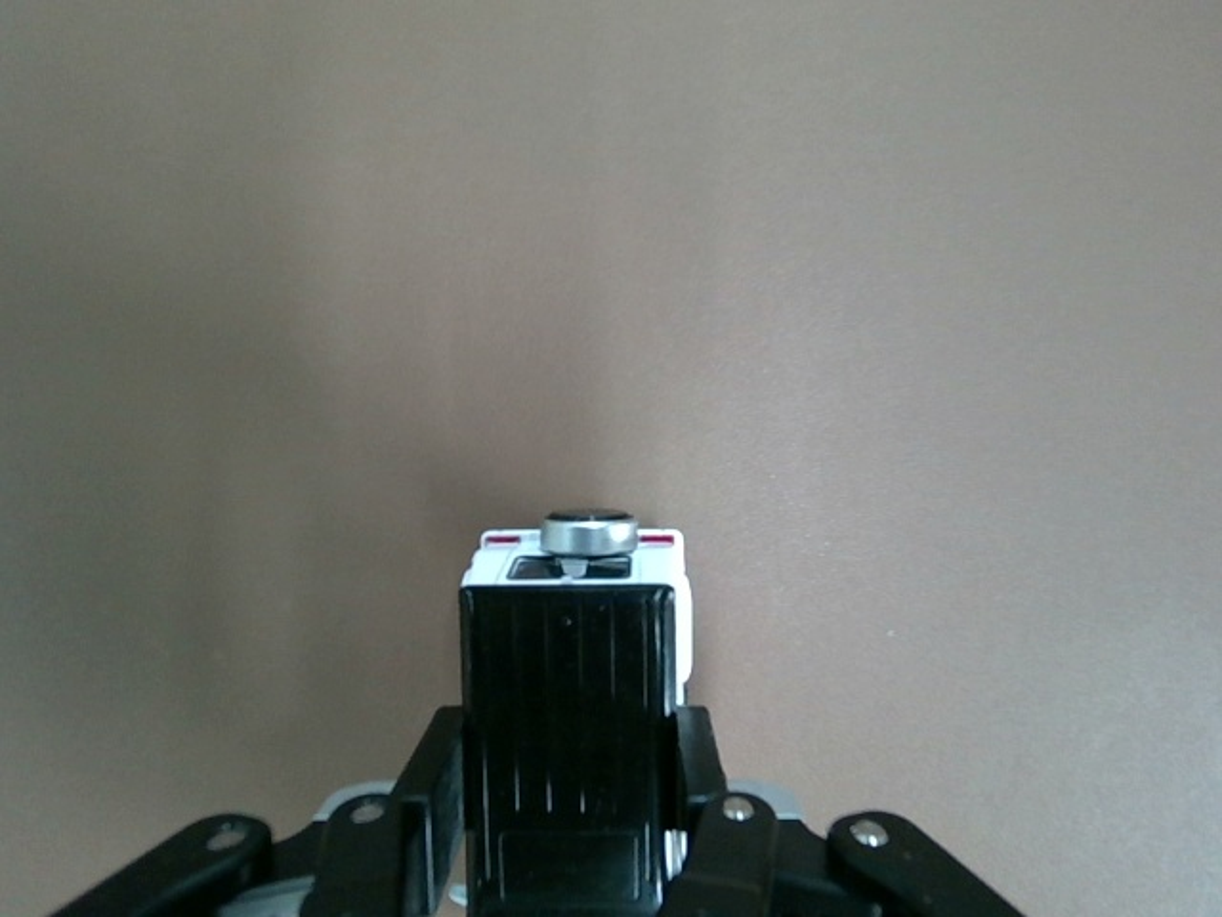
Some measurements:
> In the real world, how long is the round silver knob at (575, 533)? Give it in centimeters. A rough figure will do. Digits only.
2
